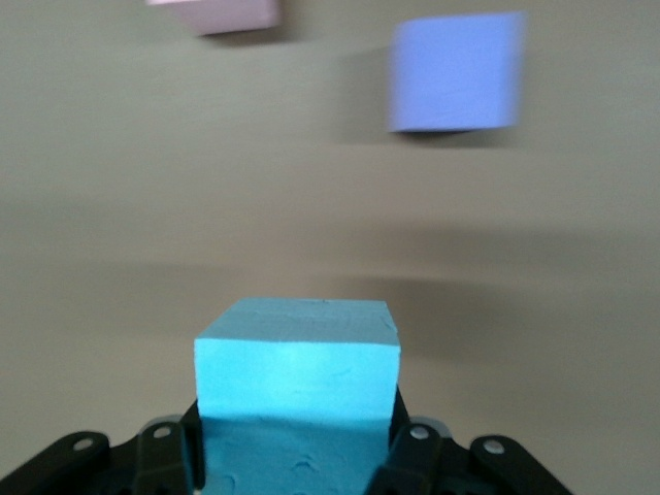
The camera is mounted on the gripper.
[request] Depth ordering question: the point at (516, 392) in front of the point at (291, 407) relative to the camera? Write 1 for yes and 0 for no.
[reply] 0
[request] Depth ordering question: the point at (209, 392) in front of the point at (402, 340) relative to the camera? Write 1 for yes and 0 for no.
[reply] 1
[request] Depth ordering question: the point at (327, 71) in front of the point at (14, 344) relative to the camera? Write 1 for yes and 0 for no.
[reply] 1
